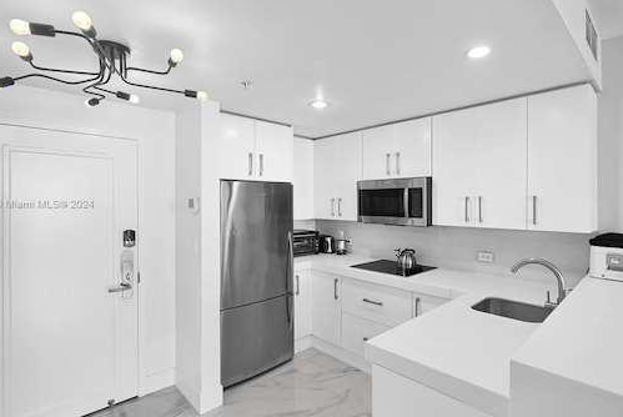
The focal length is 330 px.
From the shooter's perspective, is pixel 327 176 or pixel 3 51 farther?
pixel 327 176

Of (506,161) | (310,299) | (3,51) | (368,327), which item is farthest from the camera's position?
(310,299)

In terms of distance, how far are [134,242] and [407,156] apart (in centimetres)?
238

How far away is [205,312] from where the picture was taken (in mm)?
2543

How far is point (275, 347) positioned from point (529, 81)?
2.85 metres

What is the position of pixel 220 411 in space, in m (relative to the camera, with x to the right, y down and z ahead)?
(-0.66, 1.50, 2.51)

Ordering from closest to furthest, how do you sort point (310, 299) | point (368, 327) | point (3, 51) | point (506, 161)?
point (3, 51), point (506, 161), point (368, 327), point (310, 299)

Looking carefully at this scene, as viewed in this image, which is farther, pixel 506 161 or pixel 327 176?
pixel 327 176

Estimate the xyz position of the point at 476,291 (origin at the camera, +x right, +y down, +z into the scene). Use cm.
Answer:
(113, 57, 218)

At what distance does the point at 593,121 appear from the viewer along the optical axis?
195 centimetres

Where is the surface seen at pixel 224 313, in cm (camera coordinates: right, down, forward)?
(-68, 84, 269)

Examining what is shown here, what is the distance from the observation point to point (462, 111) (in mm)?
2526

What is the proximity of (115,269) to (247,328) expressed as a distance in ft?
3.68

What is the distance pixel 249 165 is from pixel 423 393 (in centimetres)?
221

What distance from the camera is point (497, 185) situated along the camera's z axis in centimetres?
233

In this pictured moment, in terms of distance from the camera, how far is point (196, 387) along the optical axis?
8.45ft

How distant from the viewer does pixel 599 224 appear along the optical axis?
79.5 inches

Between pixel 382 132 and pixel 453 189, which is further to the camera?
pixel 382 132

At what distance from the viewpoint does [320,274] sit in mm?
3374

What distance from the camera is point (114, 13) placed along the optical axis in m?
1.33

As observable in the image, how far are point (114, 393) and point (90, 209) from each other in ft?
4.63

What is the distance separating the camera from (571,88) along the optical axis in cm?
194

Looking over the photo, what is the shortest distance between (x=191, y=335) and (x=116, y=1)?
7.38ft
